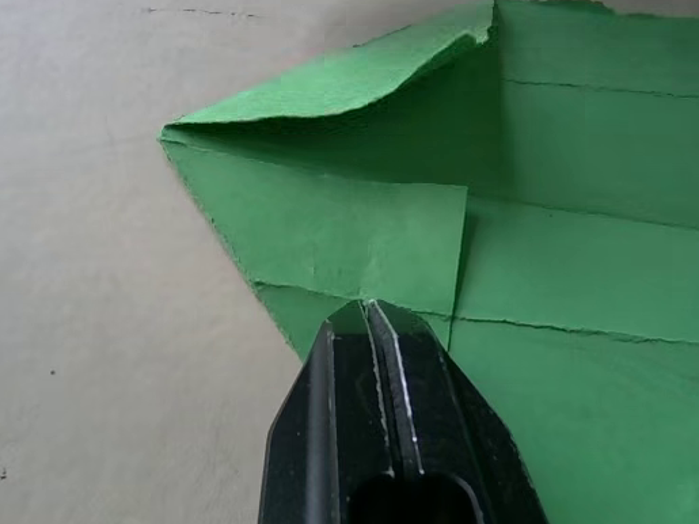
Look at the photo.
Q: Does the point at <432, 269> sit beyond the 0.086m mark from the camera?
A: Yes
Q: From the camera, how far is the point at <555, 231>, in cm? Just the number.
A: 11.6
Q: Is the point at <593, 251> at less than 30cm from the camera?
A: Yes
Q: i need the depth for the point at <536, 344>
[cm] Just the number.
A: 10.3
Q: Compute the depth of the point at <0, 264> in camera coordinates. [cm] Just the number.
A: 10.9
